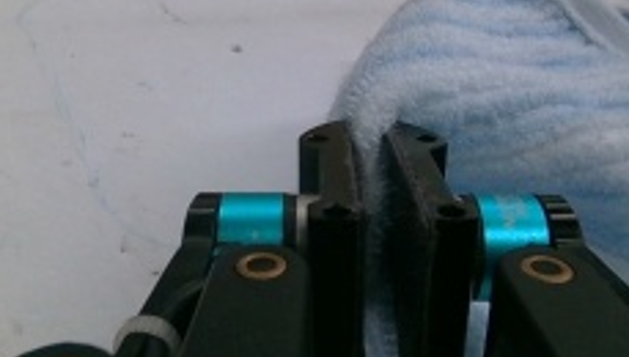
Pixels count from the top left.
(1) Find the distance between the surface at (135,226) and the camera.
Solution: 0.192 m
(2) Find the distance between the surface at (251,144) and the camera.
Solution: 0.240 m
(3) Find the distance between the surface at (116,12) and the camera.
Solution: 0.288 m
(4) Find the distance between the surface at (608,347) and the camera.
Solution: 0.058 m
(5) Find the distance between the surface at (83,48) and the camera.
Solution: 0.258 m
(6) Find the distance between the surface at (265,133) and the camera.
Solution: 0.249 m
